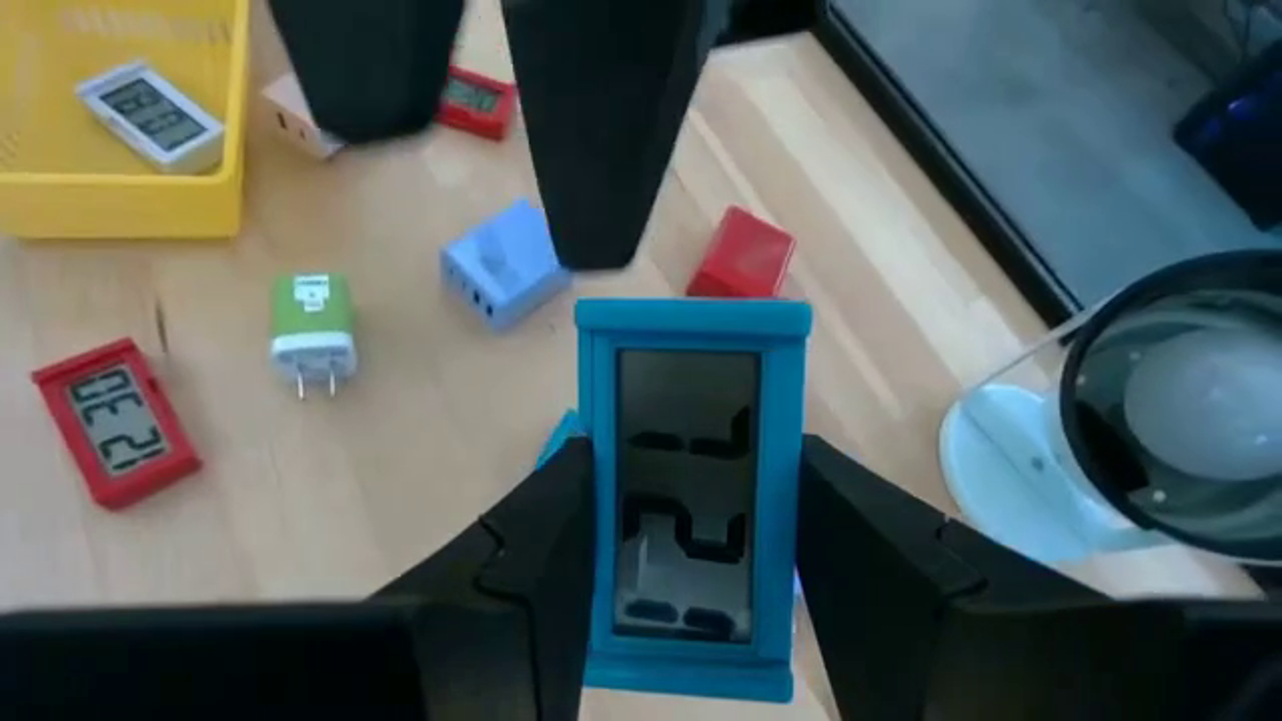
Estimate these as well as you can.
Tap the display @ 692,471 on its side nearest the green plug @ 311,331. Does it scoot left or right as the camera sees it? right
With a gradient filter shading the upper part of the frame, which of the blue block @ 497,263 or the display @ 692,471 receives heavier shading? the blue block
When passing the green plug @ 311,331 over to the display @ 692,471, does the object travel leftward in the photo? no
If a flash went off at the camera, which object would its light reach first, the green plug @ 311,331 or the display @ 692,471? the display
If you slide a card upward over the picture from the bottom, which of the blue block @ 497,263 or the display @ 692,471 disappears sooner? the display
